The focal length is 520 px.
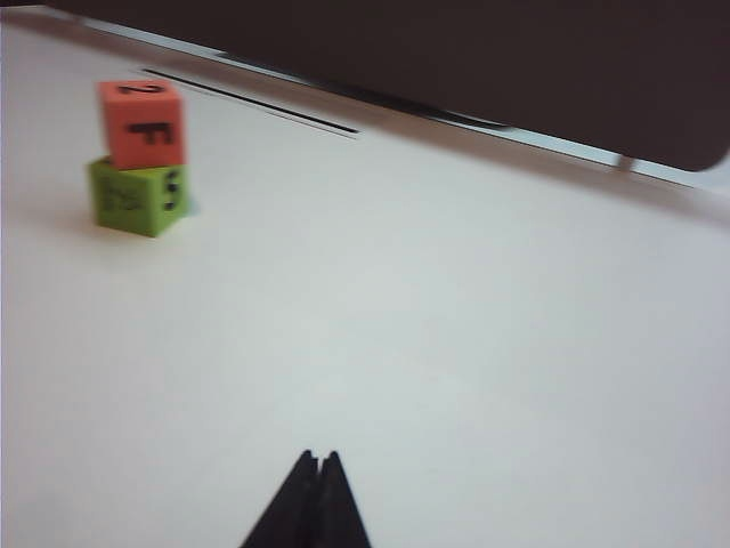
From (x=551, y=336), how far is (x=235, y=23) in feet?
2.378

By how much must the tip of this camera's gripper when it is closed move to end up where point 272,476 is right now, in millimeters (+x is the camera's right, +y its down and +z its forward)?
(-38, 59, 150)

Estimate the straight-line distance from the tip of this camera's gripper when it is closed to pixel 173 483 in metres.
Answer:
0.172

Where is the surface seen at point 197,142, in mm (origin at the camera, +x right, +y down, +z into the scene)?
(-194, -145, 581)

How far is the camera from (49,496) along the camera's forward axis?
22.3 cm

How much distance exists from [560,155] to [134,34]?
30.99 inches

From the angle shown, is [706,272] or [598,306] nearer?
[598,306]

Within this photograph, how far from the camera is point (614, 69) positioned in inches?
24.41

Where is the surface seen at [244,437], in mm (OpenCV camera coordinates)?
(-64, 83, 262)

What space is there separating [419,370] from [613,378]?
0.420 feet

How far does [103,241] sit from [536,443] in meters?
0.332

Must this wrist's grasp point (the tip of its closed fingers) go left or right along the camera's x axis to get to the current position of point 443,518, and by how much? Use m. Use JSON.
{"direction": "right", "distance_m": 0.042}

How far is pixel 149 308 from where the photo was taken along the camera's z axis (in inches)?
13.17

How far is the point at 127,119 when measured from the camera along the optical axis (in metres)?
0.367

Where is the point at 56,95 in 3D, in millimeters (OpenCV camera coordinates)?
(-392, -220, 647)

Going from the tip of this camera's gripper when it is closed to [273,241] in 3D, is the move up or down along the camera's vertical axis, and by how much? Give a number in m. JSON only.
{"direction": "up", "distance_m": 0.062}

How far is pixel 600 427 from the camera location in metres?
0.299

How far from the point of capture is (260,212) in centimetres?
46.3

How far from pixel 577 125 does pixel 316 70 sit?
1.292 ft

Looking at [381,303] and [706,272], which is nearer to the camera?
[381,303]

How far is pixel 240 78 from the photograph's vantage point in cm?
82.1

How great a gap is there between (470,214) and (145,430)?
0.360m

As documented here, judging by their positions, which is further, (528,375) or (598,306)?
(598,306)

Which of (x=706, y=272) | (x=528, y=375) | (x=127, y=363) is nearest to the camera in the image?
(x=127, y=363)

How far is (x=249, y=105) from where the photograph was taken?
71.0 centimetres

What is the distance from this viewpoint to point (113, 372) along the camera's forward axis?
0.286 meters

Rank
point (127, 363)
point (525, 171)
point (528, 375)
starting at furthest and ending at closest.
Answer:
point (525, 171) > point (528, 375) > point (127, 363)
